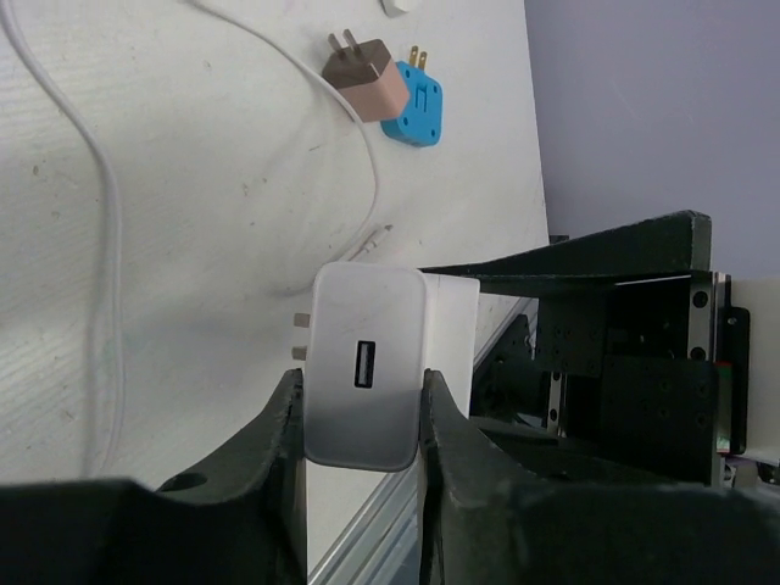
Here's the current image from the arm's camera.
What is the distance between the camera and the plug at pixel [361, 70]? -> 296 mm from the camera.
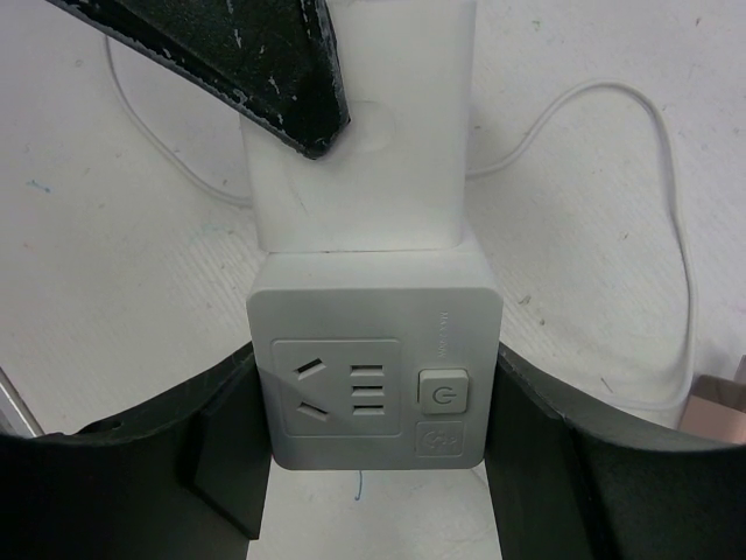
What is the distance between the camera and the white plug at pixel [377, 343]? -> 107 mm from the camera.
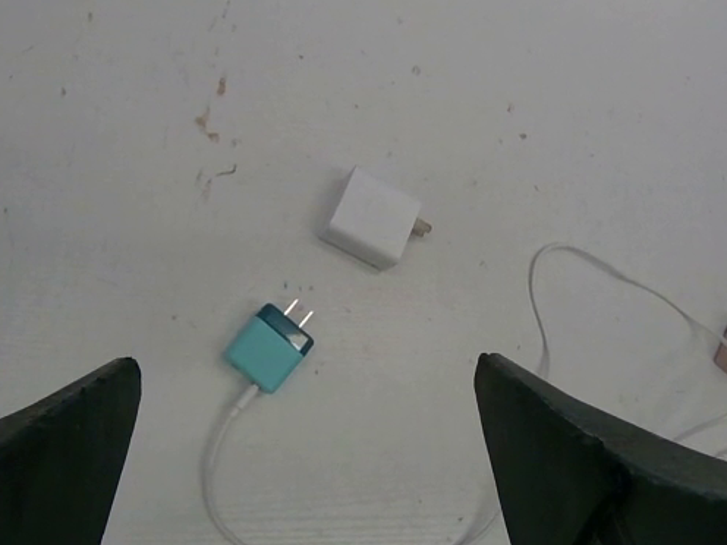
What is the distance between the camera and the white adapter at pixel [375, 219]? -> 400 mm from the camera.
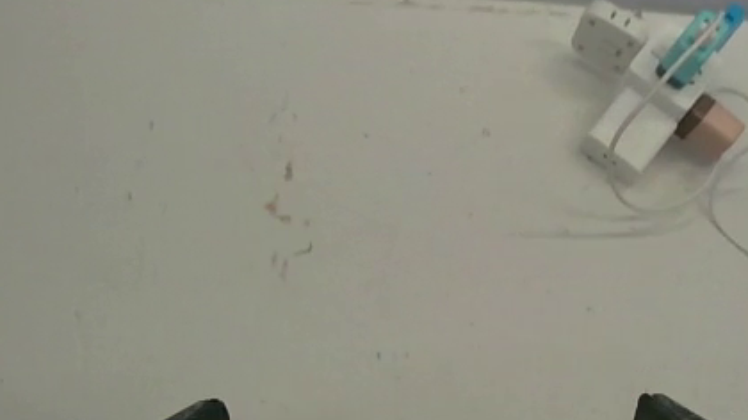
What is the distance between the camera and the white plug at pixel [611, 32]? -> 561 mm from the camera.
